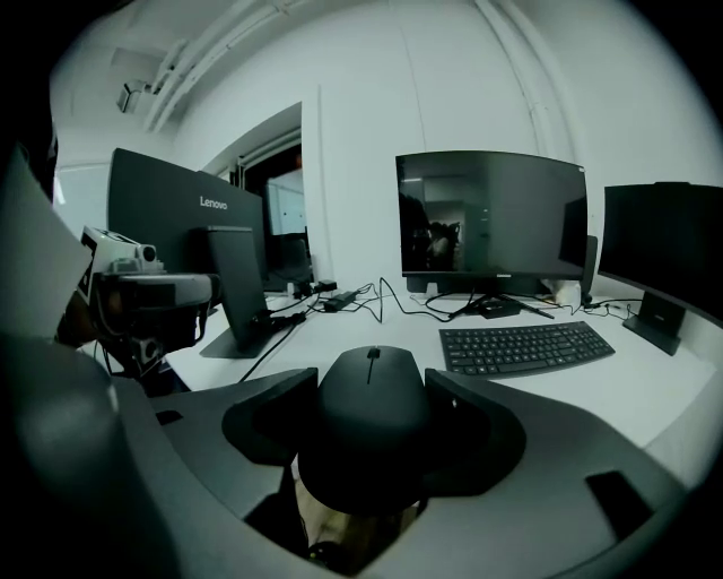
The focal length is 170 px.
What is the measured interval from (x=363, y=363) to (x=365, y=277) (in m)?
0.694

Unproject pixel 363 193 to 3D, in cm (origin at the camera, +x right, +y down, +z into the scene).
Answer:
(-2.8, -40.9, 67.9)

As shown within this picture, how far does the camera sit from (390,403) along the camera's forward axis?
2.67 inches

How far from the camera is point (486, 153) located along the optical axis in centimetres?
34.0

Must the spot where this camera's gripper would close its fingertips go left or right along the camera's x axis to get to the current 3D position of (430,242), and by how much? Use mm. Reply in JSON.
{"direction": "right", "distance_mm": 185}

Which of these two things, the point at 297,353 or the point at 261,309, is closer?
the point at 297,353

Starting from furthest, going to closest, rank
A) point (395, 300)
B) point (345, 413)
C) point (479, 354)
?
point (395, 300)
point (479, 354)
point (345, 413)

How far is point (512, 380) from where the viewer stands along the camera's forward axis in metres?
0.207

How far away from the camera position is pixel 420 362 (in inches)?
11.76

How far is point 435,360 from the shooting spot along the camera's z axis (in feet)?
0.975

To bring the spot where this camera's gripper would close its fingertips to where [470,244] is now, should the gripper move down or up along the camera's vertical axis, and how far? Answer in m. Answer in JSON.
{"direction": "up", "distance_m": 0.178}

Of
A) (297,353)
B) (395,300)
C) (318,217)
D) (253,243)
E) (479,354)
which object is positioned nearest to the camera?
(479,354)

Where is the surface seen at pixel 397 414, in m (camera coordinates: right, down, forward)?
(0.012, 0.053, 0.063)

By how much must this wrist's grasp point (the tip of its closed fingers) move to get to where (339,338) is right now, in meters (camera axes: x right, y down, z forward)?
(-0.067, 0.070, 0.301)

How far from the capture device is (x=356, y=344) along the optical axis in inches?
14.93

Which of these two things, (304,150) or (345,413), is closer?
(345,413)

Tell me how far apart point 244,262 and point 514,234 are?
2.428 ft

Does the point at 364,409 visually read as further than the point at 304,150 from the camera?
No

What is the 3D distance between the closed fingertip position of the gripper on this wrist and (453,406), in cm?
6.4

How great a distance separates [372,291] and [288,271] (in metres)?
0.413

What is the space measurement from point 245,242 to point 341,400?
48.8cm

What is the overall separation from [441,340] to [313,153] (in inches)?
35.96

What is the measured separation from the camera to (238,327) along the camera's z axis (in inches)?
13.50

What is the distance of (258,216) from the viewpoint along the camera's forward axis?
539 mm

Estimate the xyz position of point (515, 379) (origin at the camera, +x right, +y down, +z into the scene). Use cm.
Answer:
(23.7, 14.7, 20.7)

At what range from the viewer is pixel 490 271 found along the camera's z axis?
1.432 feet

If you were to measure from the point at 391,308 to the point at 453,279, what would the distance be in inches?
9.59
